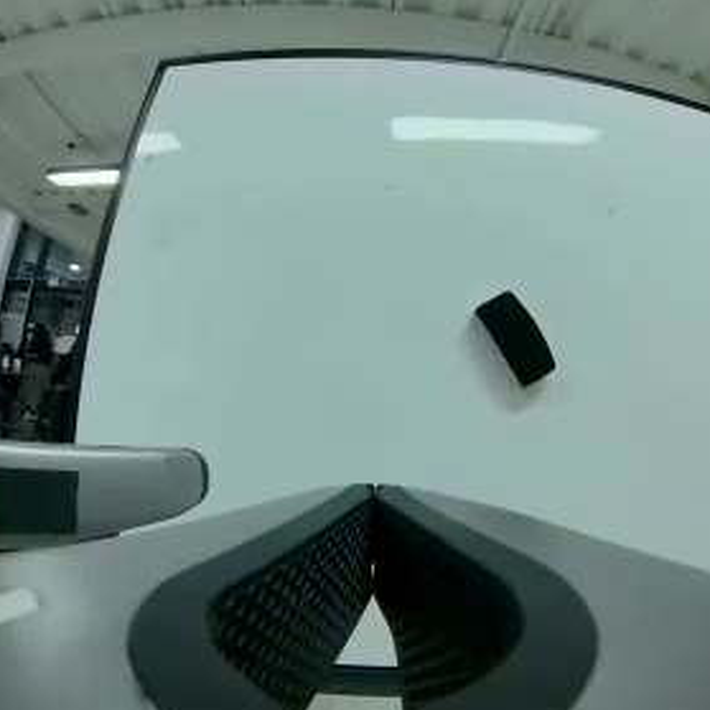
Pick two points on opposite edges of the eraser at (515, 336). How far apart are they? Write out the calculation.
True span ≈ 11.0 cm
Edge pixels: (488, 298), (544, 377)
Span in the image = sqrt((544 - 488)^2 + (377 - 298)^2) = 97 px
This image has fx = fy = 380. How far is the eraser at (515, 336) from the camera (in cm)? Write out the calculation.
Depth = focal length * true span / span in the image = 380 * 11.0 / 97 = 43.1 cm
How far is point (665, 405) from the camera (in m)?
0.422
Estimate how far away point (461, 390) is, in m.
0.424
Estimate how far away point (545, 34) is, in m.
1.465
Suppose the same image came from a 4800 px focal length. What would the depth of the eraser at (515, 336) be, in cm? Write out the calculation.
Depth = focal length * true span / span in the image = 4800 * 11.0 / 97 = 544.3 cm
